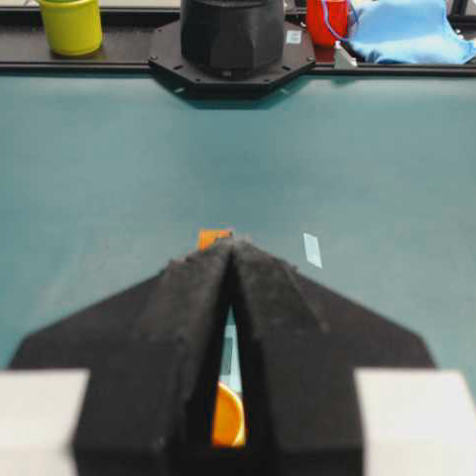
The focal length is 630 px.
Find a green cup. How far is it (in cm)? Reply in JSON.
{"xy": [72, 24], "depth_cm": 82.7}
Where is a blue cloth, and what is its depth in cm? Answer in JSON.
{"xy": [405, 30], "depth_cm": 89.6}
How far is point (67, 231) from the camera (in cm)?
57.2
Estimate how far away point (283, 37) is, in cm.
81.6
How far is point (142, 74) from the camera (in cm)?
81.4
